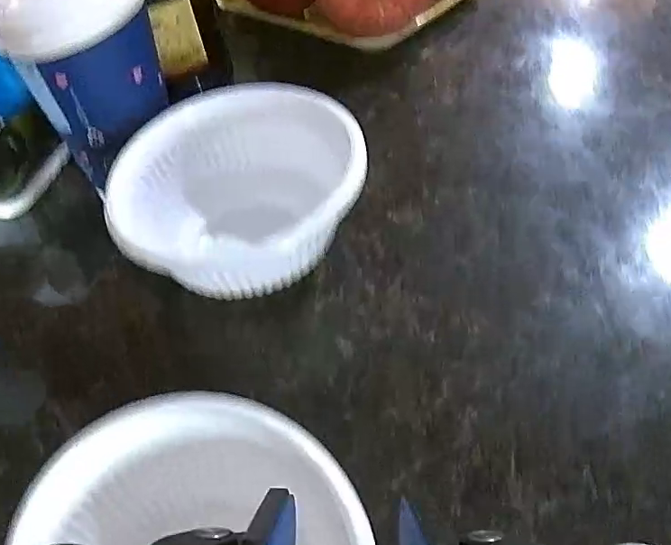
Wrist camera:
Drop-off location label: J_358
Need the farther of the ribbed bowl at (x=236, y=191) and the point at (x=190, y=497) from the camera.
the ribbed bowl
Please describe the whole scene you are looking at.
I see a dark, mottled countertop with bright light reflecting off its right side. Two white bowls sit on the left, one further back and one close to my gripper. Behind them are a blue patterned cup and part of a tray with reddish, rounded items on it.
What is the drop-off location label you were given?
J_358
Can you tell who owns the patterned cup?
No, I can't tell from the photo.
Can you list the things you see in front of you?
Two white bowls, a blue-and-white cup, a tray holding reddish round items, a dark countertop.
